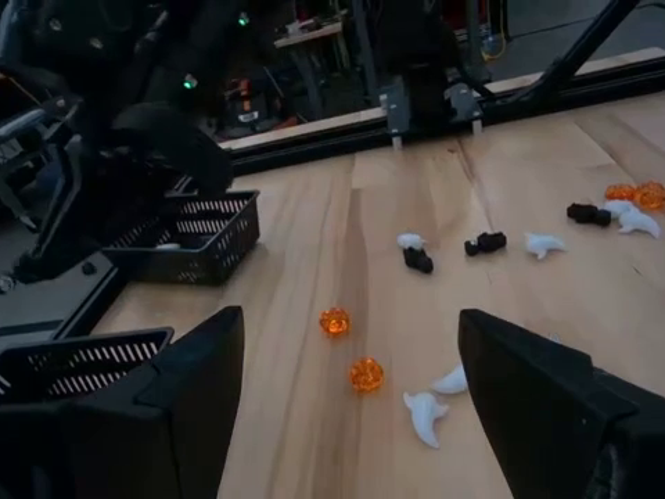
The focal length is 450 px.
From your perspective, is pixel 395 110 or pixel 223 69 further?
pixel 395 110

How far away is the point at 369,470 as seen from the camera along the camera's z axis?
24.9 cm

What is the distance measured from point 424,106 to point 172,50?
0.409 meters

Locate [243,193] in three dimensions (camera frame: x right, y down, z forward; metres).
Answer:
(-0.095, -0.060, 0.479)

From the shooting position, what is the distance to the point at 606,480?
0.063 m

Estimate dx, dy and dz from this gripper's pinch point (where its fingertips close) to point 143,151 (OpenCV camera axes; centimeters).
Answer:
(-11.3, -7.3, 13.5)

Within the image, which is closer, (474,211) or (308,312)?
(308,312)

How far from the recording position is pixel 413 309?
348 millimetres

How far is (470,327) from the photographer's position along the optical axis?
103 millimetres

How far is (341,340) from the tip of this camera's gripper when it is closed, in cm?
23.6

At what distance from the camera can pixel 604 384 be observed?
0.233 ft

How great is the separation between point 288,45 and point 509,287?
2635 mm

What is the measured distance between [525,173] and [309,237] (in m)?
0.239

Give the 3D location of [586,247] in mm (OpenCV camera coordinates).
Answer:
(203, -2, 356)

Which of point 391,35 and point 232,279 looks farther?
point 391,35

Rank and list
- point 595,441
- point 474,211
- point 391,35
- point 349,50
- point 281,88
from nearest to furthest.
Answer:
point 595,441, point 474,211, point 391,35, point 281,88, point 349,50

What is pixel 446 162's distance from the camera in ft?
1.792

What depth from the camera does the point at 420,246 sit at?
40.9 cm

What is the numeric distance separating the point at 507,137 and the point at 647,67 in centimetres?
22.1

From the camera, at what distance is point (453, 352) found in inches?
11.94

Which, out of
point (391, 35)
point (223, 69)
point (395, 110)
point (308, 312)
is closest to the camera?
point (223, 69)

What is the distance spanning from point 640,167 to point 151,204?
0.442 m

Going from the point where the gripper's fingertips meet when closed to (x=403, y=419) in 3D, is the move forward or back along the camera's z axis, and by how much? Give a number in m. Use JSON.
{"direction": "forward", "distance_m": 0.161}

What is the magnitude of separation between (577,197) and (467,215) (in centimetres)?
10.0

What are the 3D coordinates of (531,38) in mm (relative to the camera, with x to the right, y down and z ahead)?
(1679, -1785, 3774)

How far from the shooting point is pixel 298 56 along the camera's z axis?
2866mm

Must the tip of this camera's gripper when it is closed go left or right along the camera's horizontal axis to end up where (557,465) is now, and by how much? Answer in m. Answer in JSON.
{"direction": "right", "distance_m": 0.027}
